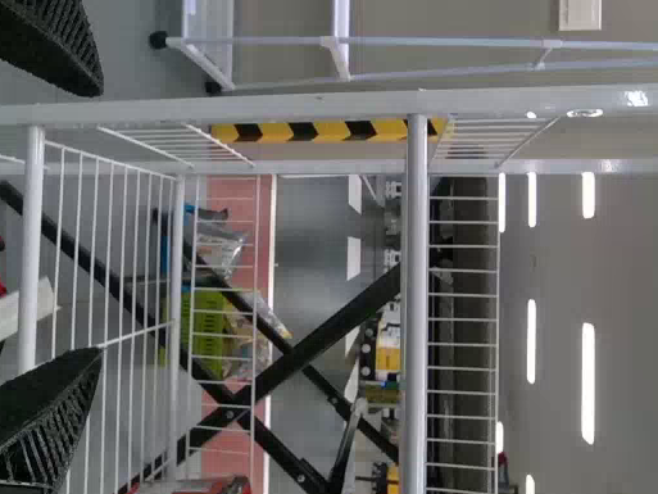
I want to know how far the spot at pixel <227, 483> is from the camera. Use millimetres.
494
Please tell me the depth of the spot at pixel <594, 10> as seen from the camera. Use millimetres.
1503
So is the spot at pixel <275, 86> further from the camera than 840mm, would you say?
yes
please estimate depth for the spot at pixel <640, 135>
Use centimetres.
149.4
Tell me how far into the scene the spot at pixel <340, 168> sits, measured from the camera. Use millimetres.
565
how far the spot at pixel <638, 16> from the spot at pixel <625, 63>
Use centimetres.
16.8
